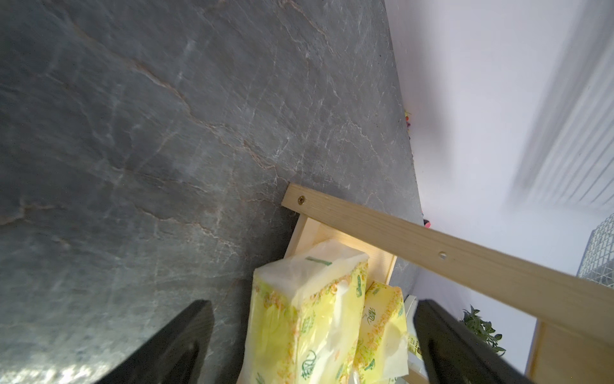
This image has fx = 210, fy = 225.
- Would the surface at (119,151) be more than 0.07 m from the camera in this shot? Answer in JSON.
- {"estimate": true}
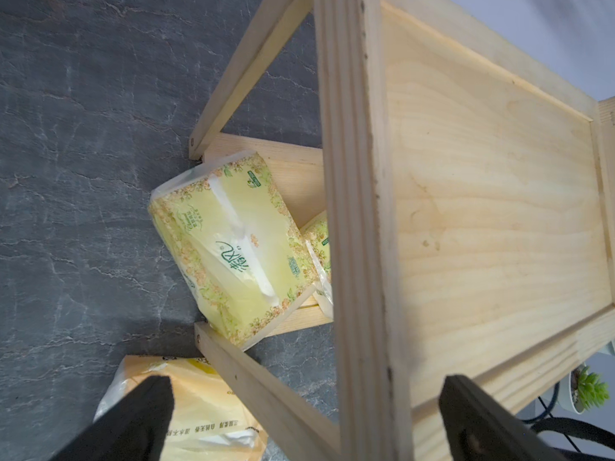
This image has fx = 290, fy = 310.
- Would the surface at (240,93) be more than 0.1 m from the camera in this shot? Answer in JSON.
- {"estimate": true}
